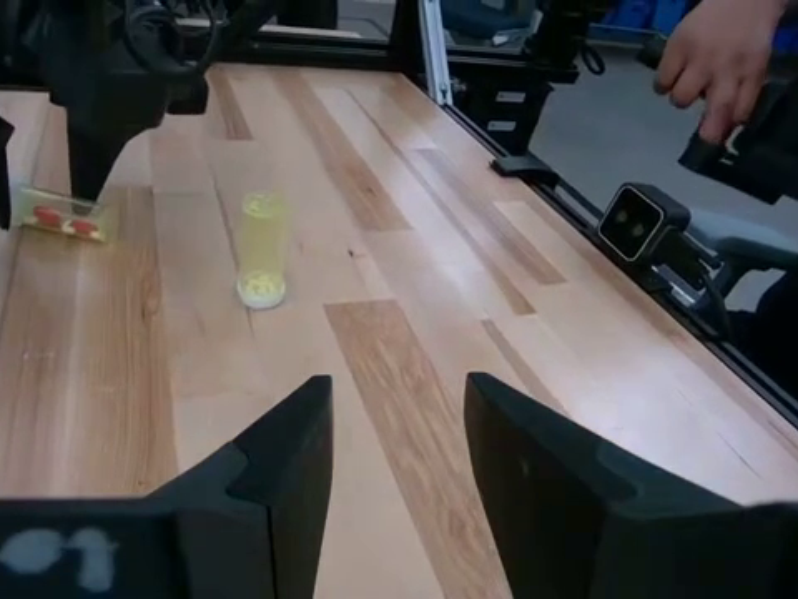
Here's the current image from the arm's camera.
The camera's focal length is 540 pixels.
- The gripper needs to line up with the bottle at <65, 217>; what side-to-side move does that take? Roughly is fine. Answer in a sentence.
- I need to move sideways to line up with the bottle at <65, 217>, and the move is 19cm left.
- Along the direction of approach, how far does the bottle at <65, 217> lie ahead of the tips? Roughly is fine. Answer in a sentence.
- Along where the gripper points, the separation between its tips and the bottle at <65, 217> is 22cm.
